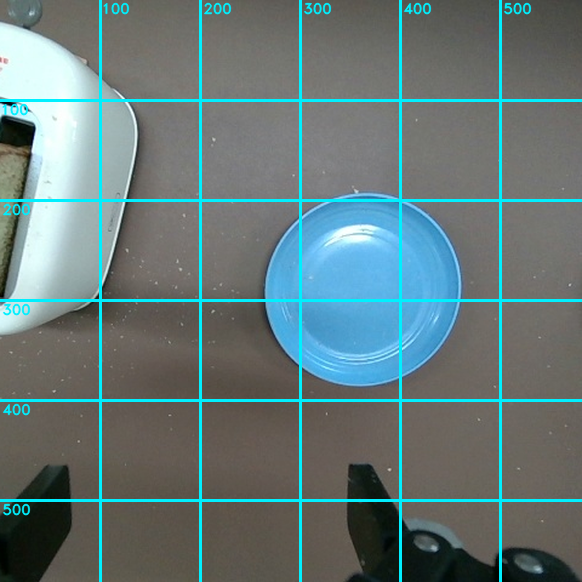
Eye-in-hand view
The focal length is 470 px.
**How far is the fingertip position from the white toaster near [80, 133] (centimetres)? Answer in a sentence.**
From the fingertips, the distance to the white toaster near [80, 133] comes to 26.3 centimetres.

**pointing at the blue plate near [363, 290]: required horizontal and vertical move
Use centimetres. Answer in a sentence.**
To aim the arm at the blue plate near [363, 290], jog it 13.8 centimetres right and 4.0 centimetres up.

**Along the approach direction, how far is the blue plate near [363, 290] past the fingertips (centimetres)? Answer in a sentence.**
The blue plate near [363, 290] lies ahead of the gripper tips, along the gripper axis, by 33.4 centimetres.

